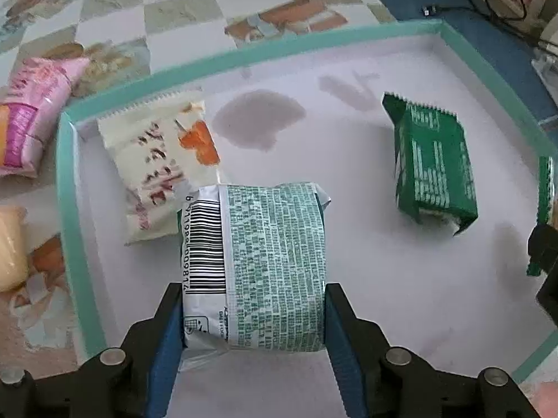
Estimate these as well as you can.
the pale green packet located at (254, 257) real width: 0.049 metres
